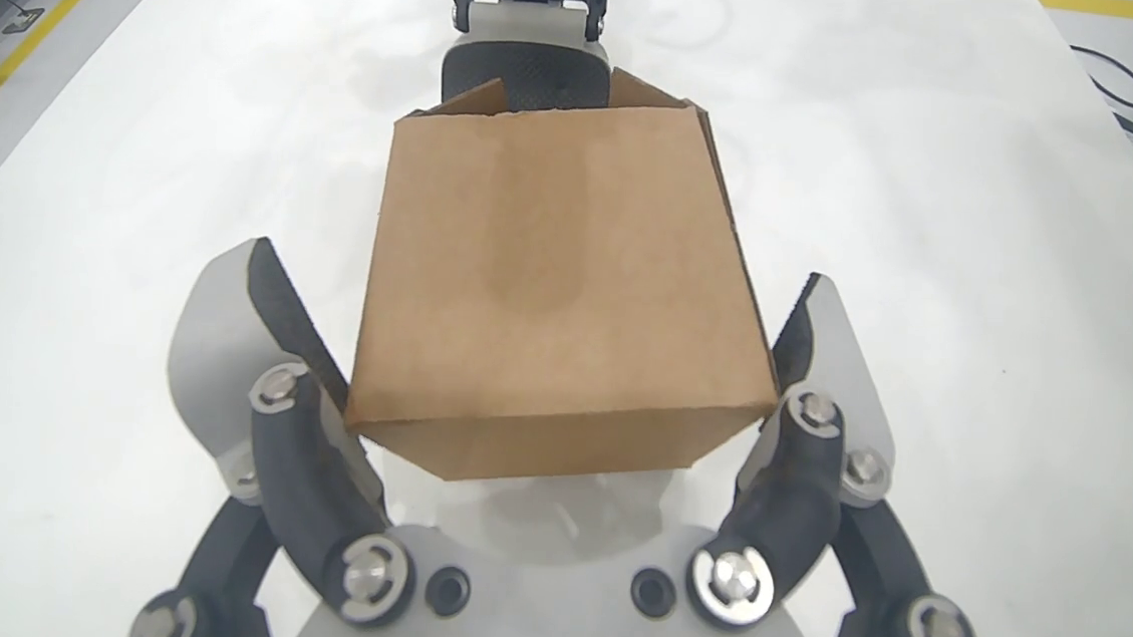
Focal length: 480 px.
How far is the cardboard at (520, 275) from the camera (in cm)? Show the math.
Actual size ≈ 8.1 cm
Edge pixels: (368, 284), (743, 264)
Apparent size = √((743 - 368)² + (284 - 264)²) = 376 px
Distance = focal length · actual size / apparent size = 480 · 8.1 / 376 = 10.3 cm
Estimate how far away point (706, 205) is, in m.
0.112
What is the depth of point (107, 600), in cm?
13.6
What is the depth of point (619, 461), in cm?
12.8
